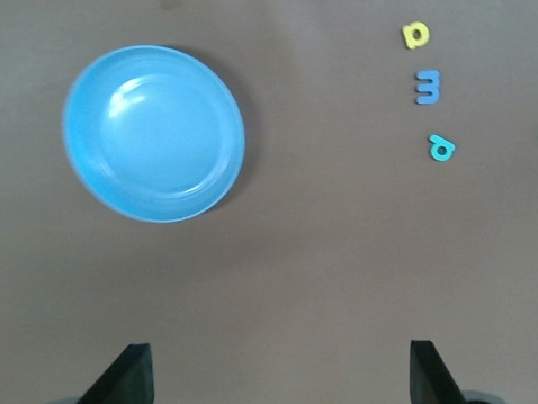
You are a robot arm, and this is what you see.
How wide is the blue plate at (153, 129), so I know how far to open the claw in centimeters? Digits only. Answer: 19.9
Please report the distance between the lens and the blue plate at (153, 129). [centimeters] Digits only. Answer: 49.9
